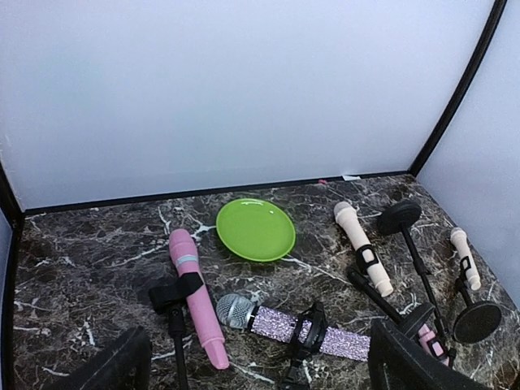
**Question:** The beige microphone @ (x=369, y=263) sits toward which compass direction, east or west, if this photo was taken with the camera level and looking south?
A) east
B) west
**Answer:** B

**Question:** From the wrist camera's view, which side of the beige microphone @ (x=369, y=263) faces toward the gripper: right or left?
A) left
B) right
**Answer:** A

